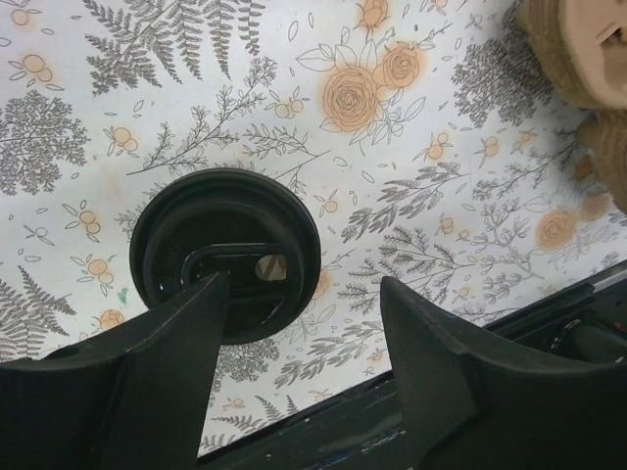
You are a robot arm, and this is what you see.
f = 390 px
**Question:** Which side of the fingers is the lid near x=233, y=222 on, and how far over? In cm, please. Answer in a sentence.
**Answer:** The left/right displacement of the lid relative to the tool tip is 3.0 cm to the left.

**Question:** Question for the scene: gripper goes 6.3 cm ahead in its facing direction — is the lid still beyond it? Reply YES or NO.
**Answer:** NO

